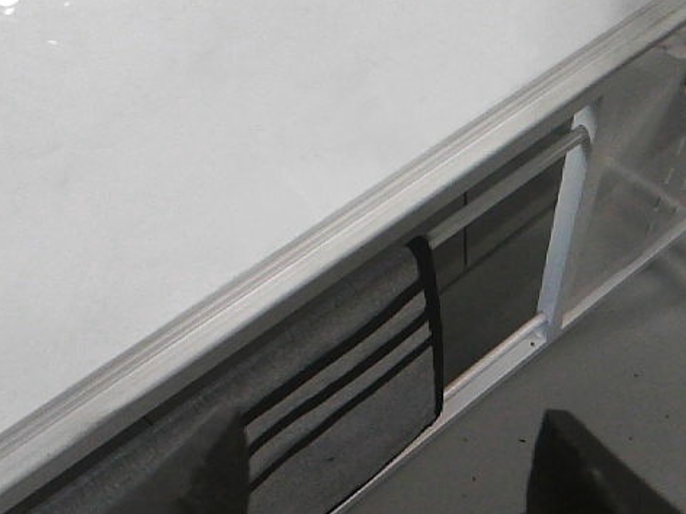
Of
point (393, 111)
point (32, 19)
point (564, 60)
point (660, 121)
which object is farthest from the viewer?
point (660, 121)

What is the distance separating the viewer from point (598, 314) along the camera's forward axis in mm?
1161

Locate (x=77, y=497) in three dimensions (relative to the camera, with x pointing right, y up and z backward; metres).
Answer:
(-0.131, -0.119, -0.368)

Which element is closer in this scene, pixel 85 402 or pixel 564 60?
pixel 85 402

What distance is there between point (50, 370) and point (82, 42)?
11.7 centimetres

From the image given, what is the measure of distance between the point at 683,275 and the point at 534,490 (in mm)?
1197

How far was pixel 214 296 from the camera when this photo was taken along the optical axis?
291 mm

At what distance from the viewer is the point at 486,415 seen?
1094 millimetres

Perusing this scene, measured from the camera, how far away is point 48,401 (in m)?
0.275

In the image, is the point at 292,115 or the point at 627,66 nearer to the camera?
the point at 292,115

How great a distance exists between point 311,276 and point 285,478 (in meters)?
0.249

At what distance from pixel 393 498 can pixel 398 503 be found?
0.034 ft

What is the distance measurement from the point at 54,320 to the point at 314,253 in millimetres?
101

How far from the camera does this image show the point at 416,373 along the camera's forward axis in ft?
1.734

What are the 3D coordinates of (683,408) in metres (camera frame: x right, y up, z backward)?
(0.516, -0.230, -1.061)

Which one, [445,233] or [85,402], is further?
[445,233]

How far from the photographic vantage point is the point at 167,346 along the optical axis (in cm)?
28.8

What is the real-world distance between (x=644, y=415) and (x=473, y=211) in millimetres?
774

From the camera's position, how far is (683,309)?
114.4 centimetres

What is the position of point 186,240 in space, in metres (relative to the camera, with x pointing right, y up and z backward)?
(-0.060, 0.006, -0.280)

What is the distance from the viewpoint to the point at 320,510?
23.42 inches

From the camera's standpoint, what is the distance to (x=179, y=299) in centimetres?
28.6

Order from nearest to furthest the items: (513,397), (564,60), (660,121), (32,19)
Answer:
1. (32,19)
2. (564,60)
3. (660,121)
4. (513,397)
